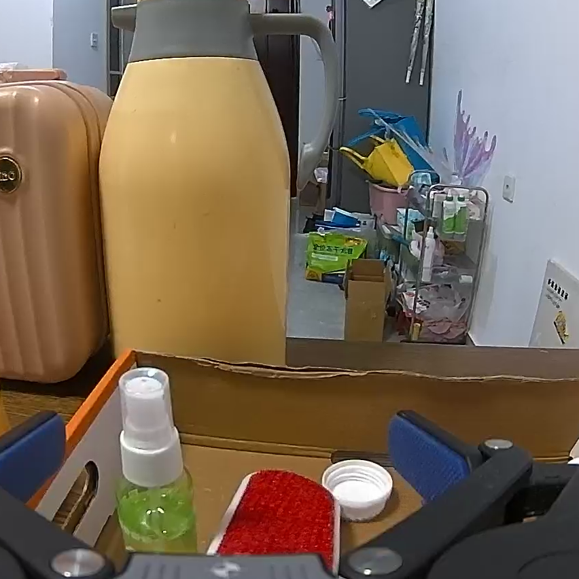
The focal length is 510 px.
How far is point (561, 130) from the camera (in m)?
1.152
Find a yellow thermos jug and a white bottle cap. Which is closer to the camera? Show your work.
Yellow thermos jug: pixel (192, 191), depth ≈ 31.6 cm
White bottle cap: pixel (356, 488), depth ≈ 27.0 cm
Compare the depths: 27.0 < 31.6
Closer: white bottle cap
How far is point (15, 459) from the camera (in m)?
0.101
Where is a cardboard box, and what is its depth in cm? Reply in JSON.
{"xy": [365, 387], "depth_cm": 29.4}
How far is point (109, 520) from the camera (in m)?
0.263
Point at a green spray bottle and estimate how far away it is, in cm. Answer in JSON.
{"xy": [152, 469], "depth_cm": 17.2}
